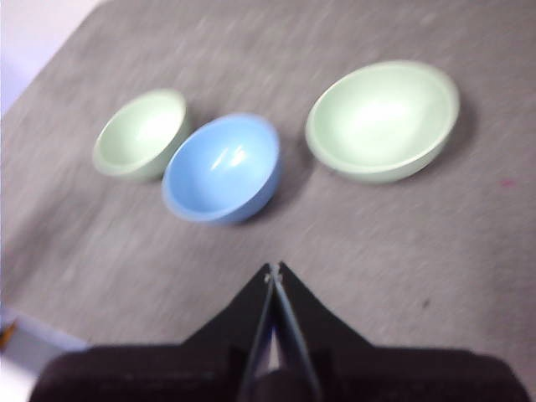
**Question:** Gripper needs to go left or right to reach the blue bowl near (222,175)?
[1] left [2] right
**Answer:** 1

**Question:** The blue bowl: still ahead of the fingertips after they advance 47 cm in the direction they face?
[1] No [2] Yes
**Answer:** 1

